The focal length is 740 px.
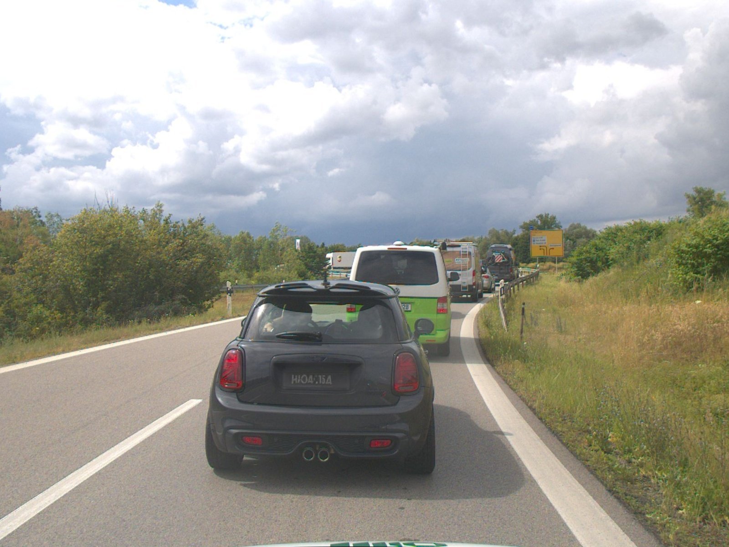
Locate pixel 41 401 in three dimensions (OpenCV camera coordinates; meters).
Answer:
(-3.83, 1.45, 8.66)

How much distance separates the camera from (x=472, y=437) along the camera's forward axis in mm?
6758

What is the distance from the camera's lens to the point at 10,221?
210ft

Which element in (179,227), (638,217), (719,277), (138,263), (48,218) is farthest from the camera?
(48,218)

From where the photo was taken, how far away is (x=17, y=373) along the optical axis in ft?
35.4

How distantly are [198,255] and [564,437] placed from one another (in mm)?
28765

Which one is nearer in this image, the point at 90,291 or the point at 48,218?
the point at 90,291

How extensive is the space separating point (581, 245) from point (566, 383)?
206 ft

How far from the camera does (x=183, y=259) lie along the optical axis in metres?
32.3

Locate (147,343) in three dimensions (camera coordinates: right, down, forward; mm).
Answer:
(-4533, 1389, 15307)

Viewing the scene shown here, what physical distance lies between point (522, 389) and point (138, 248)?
25998 mm

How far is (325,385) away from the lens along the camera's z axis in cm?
543

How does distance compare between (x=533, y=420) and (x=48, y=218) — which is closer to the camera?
(x=533, y=420)

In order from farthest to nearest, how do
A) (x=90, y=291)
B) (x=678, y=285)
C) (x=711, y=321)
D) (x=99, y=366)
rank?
(x=90, y=291)
(x=678, y=285)
(x=711, y=321)
(x=99, y=366)

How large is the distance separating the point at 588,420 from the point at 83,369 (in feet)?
24.2

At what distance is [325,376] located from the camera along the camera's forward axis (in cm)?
532

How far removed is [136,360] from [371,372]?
816cm

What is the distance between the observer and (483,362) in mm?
12502

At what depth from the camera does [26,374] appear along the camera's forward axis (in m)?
10.5

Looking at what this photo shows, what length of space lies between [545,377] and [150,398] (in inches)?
202

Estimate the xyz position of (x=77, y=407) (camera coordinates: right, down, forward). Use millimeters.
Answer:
(-3156, 1408, 8033)

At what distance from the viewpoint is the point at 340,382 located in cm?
536

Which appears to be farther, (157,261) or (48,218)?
(48,218)
